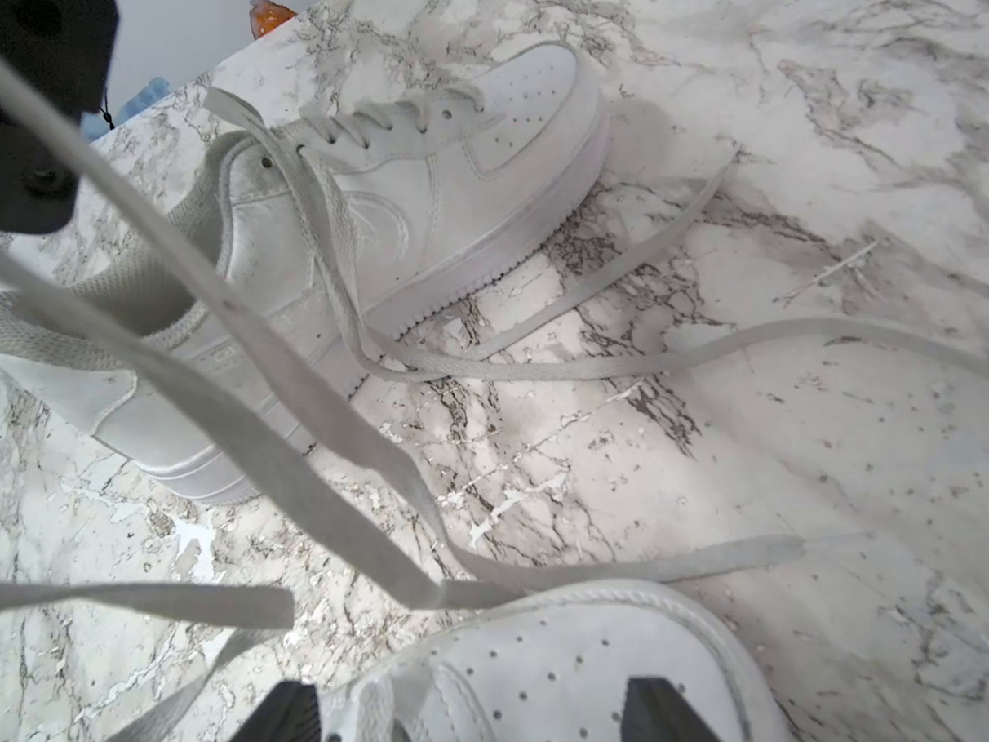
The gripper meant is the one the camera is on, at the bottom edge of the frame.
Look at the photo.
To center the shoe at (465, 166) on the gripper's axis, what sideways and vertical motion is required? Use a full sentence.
The alignment correction needed for the shoe at (465, 166) in the gripper frame is 0.2 centimetres to the right and 6.8 centimetres up.
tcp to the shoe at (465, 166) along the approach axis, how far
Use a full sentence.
Only counting the approach direction, the shoe at (465, 166) is forward of the fingertip plane by 18.6 centimetres.
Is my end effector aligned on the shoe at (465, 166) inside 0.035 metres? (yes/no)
no
